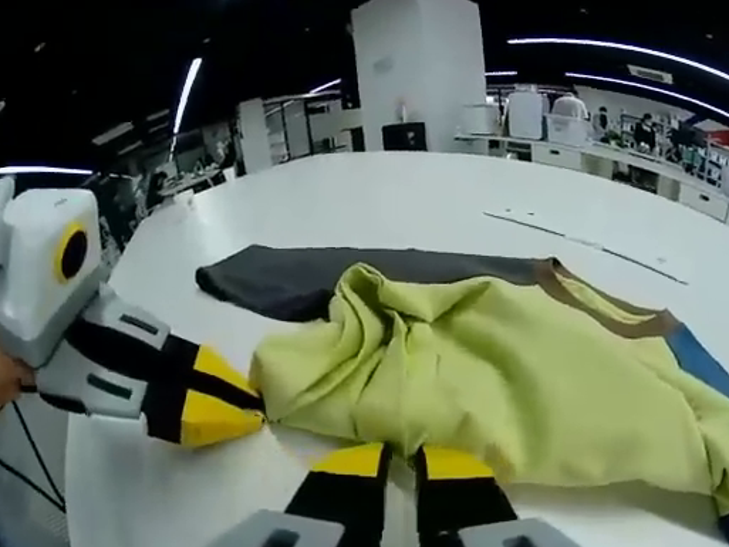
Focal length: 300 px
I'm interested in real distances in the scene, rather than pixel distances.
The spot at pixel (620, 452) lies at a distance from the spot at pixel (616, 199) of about 24.3 inches.
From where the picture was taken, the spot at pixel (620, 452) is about 2.7 inches away.
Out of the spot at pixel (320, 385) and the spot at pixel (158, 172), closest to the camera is the spot at pixel (320, 385).
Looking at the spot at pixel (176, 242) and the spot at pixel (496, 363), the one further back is the spot at pixel (176, 242).
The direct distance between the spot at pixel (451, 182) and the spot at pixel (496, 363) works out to 21.5 inches.
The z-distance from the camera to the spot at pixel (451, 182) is 23.6 inches.
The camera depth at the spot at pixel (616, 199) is 17.9 inches.
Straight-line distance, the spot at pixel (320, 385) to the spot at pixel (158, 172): 233.7 inches.
